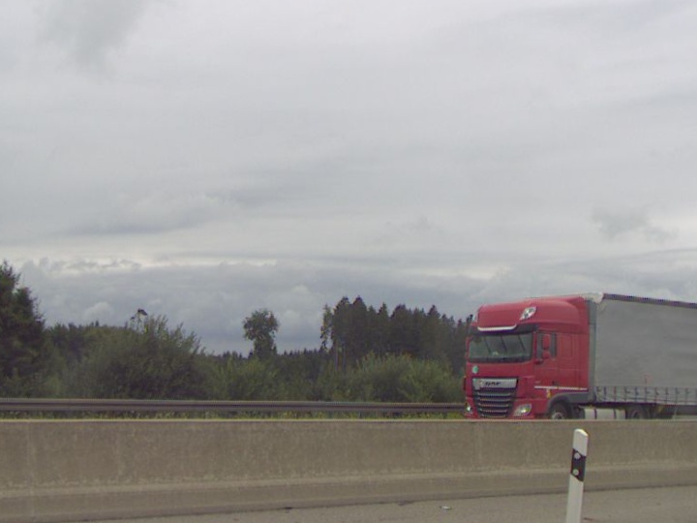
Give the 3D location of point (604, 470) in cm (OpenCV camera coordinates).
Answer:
(339, 273, 1350)

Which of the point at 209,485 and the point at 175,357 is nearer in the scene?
the point at 209,485

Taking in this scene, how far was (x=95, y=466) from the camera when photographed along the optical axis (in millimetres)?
8538

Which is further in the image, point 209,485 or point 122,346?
point 122,346

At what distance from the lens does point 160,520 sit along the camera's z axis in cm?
846

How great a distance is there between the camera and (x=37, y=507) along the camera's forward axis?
805cm

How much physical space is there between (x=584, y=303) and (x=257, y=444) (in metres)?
21.7

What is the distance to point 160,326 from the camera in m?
52.2

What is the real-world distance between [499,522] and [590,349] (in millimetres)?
20833

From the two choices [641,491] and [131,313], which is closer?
[641,491]

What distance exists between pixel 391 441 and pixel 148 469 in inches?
129

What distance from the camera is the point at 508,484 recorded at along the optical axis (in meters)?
12.2

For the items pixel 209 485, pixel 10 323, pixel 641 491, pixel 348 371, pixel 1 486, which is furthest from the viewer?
pixel 348 371

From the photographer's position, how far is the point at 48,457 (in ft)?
27.2

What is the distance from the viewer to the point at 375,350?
75.7m

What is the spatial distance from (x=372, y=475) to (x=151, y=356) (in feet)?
138

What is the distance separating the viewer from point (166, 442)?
9.11 metres

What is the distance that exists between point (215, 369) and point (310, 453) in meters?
48.4

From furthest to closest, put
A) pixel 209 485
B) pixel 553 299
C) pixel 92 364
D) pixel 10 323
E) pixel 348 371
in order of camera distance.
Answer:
pixel 348 371 → pixel 10 323 → pixel 92 364 → pixel 553 299 → pixel 209 485

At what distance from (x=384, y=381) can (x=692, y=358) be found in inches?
1513

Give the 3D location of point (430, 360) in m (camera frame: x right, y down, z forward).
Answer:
(5.71, 6.97, 71.11)

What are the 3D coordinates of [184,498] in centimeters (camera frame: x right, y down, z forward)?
(-159, 221, 907)

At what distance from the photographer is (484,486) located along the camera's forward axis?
1188cm
